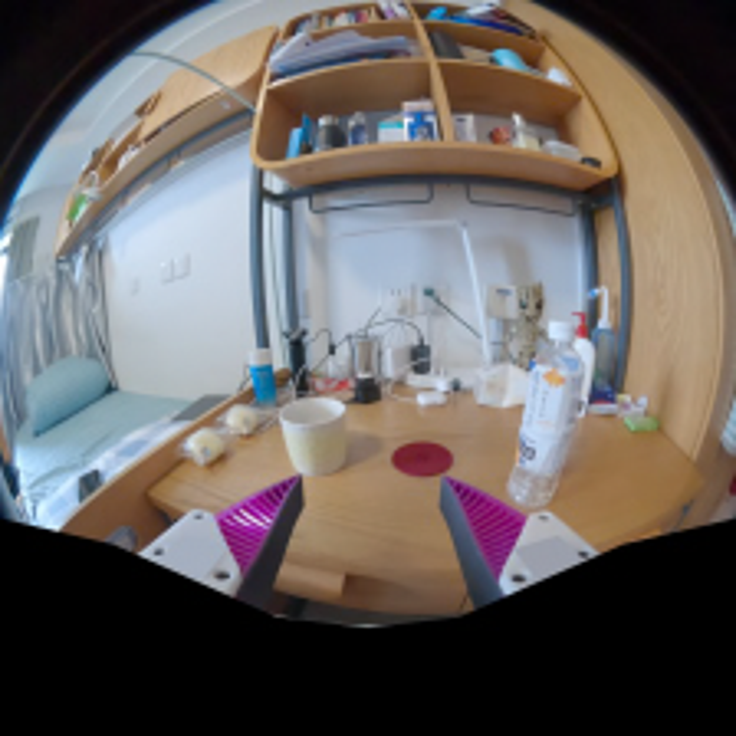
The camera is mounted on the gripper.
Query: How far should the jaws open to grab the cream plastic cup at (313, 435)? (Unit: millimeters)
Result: The cream plastic cup at (313, 435): about 81 millimeters.
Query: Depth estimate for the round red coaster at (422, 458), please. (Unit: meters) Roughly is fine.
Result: Around 0.39 meters.
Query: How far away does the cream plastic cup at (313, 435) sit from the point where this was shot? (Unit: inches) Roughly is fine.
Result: 13 inches.
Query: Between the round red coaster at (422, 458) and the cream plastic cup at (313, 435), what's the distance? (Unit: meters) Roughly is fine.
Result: roughly 0.16 meters
